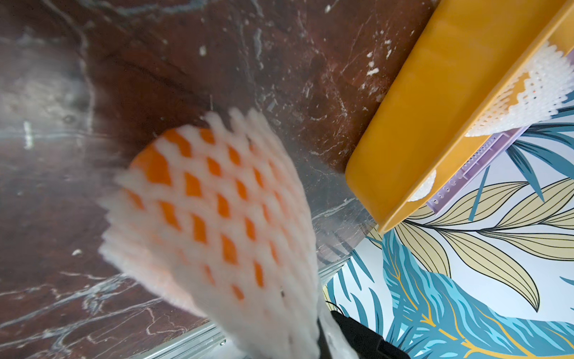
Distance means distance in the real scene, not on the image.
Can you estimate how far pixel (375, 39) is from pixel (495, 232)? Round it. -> 60 cm
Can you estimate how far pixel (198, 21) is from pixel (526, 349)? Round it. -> 77 cm
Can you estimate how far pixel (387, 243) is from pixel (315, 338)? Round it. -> 66 cm
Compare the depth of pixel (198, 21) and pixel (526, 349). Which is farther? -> pixel (526, 349)
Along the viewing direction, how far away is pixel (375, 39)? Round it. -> 14 cm
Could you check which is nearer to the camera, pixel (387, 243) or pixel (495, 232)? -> pixel (495, 232)
